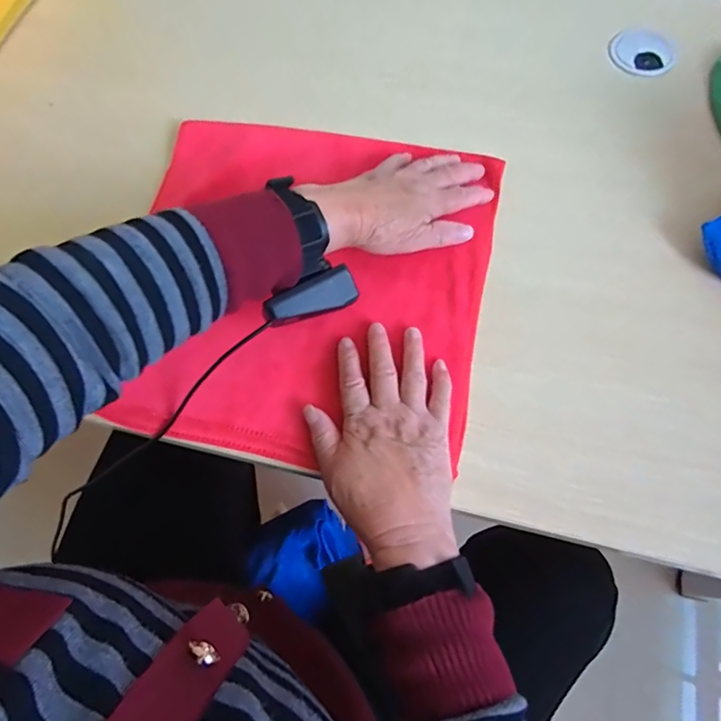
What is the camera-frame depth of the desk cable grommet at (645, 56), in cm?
52.4
